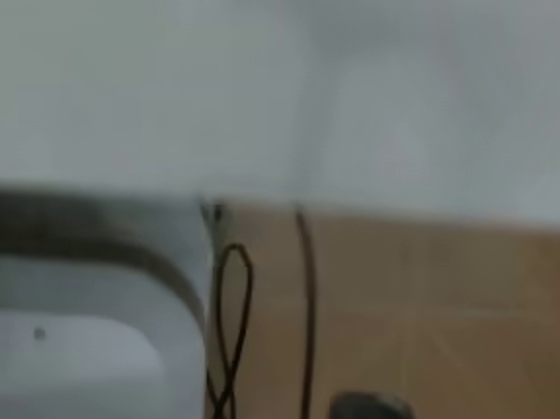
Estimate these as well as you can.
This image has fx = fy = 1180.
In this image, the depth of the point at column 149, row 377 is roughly 59.0 centimetres.
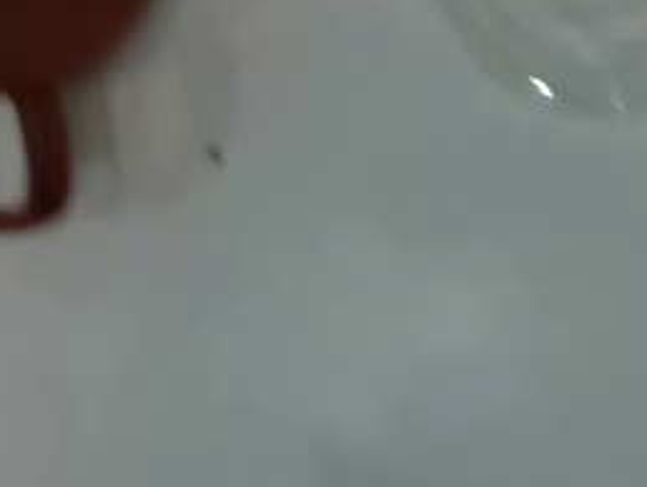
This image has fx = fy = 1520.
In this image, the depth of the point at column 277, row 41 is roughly 39.6 centimetres.
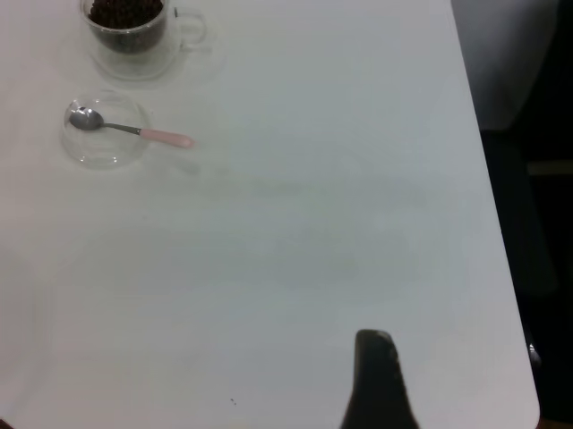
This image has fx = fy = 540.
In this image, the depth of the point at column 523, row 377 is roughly 46.0 centimetres.
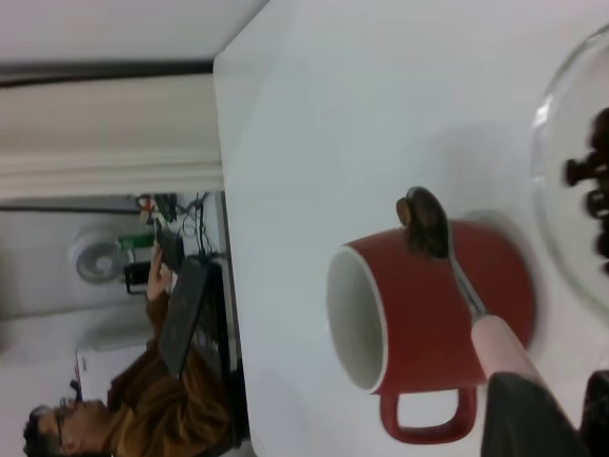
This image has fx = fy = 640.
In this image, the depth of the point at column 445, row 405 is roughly 42.8 centimetres.
